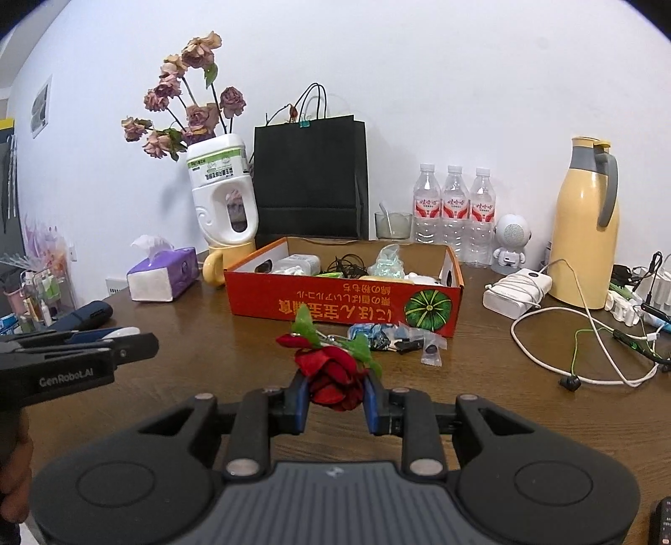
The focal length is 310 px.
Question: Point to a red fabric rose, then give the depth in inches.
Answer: <331, 375>, 5.0 in

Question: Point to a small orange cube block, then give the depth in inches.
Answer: small orange cube block not visible

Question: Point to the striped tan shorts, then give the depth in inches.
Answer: no striped tan shorts visible

